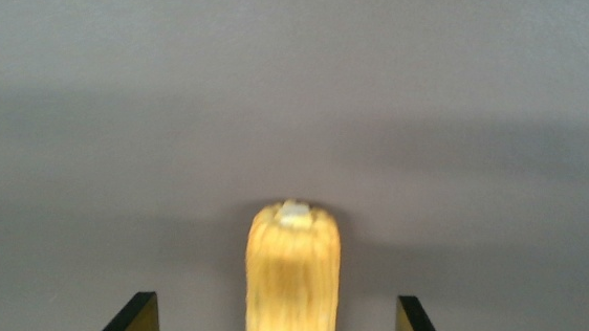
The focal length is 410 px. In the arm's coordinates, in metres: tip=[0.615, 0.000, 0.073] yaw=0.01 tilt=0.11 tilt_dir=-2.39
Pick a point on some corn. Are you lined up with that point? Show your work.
Corn: at (295, 238)
Spot straight below the gripper: (291, 262)
Error right in the picture ≈ 0.002 m
Error up in the picture ≈ 0.011 m
Picture right, in the arm's axes = (cos(yaw), sin(yaw)) = (cos(0.01), sin(0.01)) = (1.000, 0.010)
Picture up, in the arm's axes = (-sin(yaw), cos(yaw)) = (-0.010, 1.000)
Move = error right × picture right + error up × picture up = 0.002 × (1.000, 0.010) + 0.011 × (-0.010, 1.000) = (0.002, 0.011) m
New position = tip + move = (0.615, 0.000) + (0.002, 0.011) = (0.617, 0.011) m
Distance to move = √(0.002² + 0.011²) = 0.011 m
Lined up (within 0.02 m)? 0.011 < 0.02, so yes
